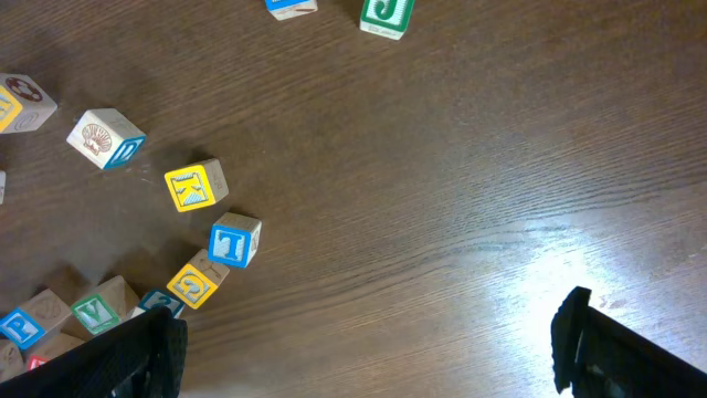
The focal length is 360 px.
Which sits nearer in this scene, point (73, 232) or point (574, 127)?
point (574, 127)

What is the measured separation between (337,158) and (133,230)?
18.6 centimetres

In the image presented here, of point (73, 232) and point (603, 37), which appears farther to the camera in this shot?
point (73, 232)

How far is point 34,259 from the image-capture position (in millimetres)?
312

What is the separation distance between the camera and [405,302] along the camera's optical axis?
32.0cm

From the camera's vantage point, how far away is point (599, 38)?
261 mm

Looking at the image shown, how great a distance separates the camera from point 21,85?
10.20 inches

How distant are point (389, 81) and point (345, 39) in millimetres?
45

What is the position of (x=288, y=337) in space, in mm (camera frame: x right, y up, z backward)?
(-57, -129, -331)

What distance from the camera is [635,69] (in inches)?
10.47

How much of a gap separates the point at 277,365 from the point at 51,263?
221 mm

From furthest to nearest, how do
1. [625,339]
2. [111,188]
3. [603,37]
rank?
[111,188]
[603,37]
[625,339]

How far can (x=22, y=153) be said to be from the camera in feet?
0.942

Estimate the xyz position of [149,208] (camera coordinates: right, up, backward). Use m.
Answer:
(-0.168, -0.009, -0.299)

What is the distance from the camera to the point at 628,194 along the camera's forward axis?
29.1 cm

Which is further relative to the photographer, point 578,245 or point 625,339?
point 578,245

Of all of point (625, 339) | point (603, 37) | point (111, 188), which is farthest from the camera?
point (111, 188)

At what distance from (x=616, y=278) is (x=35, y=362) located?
0.508 meters

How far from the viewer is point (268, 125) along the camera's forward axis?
0.280m

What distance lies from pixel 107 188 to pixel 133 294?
96mm

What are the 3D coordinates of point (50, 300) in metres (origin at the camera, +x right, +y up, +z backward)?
(-0.265, -0.090, -0.313)

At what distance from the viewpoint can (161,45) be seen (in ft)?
0.870

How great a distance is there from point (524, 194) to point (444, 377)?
0.619 ft
